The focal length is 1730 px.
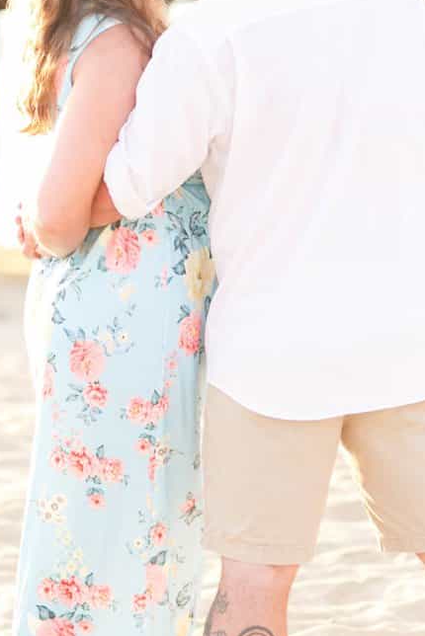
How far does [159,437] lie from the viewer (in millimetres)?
3339

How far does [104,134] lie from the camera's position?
3188 millimetres

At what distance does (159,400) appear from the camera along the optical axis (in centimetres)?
332

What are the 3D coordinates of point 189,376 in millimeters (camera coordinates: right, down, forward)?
(-45, 112, 3355)

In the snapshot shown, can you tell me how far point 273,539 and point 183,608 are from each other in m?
0.34

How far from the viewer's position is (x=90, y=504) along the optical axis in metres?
3.35

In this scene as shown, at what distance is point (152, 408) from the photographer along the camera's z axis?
10.9ft

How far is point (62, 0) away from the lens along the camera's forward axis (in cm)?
334

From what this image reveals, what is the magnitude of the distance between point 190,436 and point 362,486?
34 centimetres

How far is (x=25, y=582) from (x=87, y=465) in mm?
269

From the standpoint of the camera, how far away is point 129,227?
10.8 ft

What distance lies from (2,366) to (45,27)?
5.39m

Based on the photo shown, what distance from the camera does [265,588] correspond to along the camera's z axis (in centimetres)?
323

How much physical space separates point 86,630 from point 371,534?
6.91 ft

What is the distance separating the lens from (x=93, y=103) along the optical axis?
3196 millimetres

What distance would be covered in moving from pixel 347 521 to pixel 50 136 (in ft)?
8.30

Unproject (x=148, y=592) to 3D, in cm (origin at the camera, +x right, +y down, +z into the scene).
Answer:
(-12, 53, 339)

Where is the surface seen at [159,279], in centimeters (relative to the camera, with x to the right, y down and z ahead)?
(-10, -7, 330)
